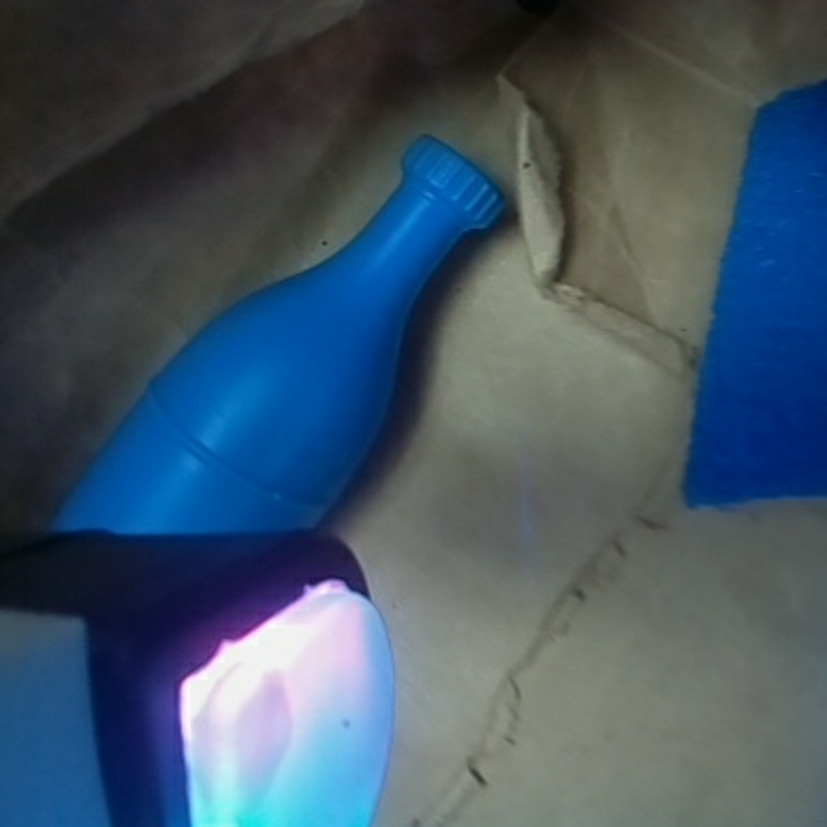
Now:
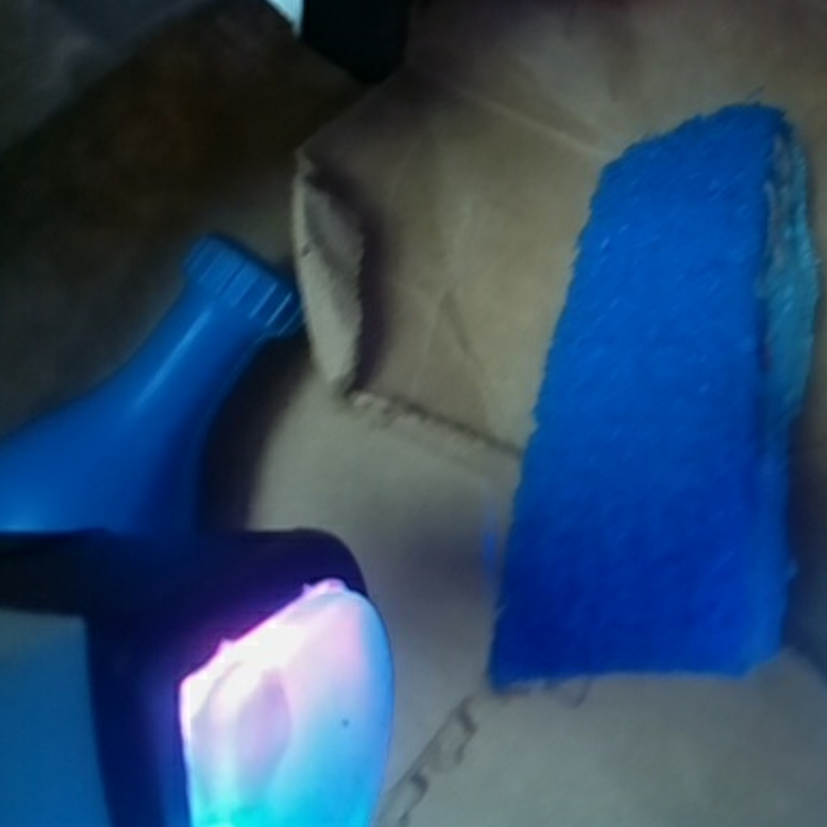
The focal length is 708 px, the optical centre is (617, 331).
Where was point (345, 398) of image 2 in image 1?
[549, 287]
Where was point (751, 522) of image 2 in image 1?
out of view
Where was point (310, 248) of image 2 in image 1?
[530, 163]
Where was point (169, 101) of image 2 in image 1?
[366, 14]
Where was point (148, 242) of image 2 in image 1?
[338, 141]
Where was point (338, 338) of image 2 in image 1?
[547, 238]
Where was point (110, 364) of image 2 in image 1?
[302, 248]
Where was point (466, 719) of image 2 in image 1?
[619, 546]
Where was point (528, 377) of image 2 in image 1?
[678, 278]
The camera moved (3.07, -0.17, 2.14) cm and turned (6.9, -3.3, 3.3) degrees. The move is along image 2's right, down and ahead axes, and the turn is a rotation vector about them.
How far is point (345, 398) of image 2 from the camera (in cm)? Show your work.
Match in image 1: (549, 287)
Lens distortion: small
Corrected for the turn = (549, 287) rotated by (-6.9, 3.3, -3.3) degrees = (590, 375)
Shift in x = 590 - 345 = 245 px
Pixels from centre = 590 - 617 = -27 px
Depth = (focal length · move right - pixels from centre · move ahead) / shift = (708 · 3.07 - (-27) · 2.14) / 245 = (2173.56 - (-57.78)) / 245 = 2231.34 / 245 = 9.1 cm
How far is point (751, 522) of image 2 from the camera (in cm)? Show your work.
Match in image 1: out of view, so can't triangulate
Depth by eye ≈ 7.2 cm
